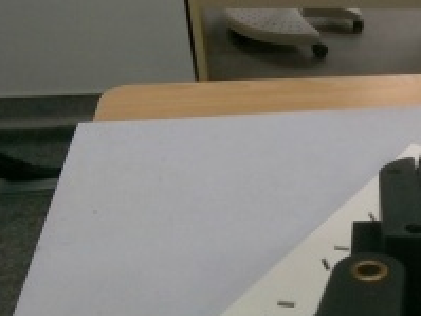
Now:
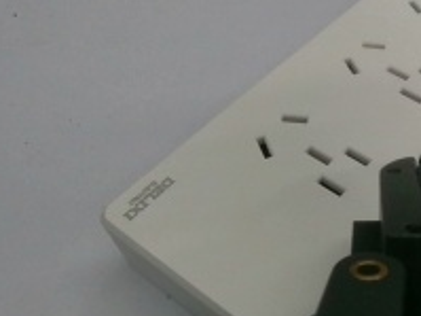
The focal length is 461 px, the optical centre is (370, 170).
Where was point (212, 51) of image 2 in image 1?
[230, 241]
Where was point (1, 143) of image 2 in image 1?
[83, 312]
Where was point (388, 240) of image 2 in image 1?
on the gripper
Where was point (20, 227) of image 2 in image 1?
out of view
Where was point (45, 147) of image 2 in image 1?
[112, 315]
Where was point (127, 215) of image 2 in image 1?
out of view
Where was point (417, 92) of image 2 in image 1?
hidden
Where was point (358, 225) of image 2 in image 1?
on the gripper
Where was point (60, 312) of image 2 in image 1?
out of view
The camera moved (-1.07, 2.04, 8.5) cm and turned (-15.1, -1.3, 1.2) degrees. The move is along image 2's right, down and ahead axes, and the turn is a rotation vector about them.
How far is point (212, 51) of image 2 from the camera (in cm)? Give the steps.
Match in image 1: (230, 241)
Lens distortion: small
Corrected for the turn = (230, 241) rotated by (15.1, 1.3, -1.2) degrees = (242, 121)
Disparity in y = 121 - 51 = 70 px
Pixels from centre = 121 - 170 = -49 px
Depth = (focal length · move down - pixels from centre · move ahead) / disparity = (461 · 2.04 - (-49) · 8.5) / 70 = (940.44 - (-416.5)) / 70 = 1356.94 / 70 = 19.4 cm
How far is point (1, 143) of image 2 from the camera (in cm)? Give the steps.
Match in image 1: (83, 312)
Lens distortion: too large to triangulate
Estimated depth ≈ 15.5 cm
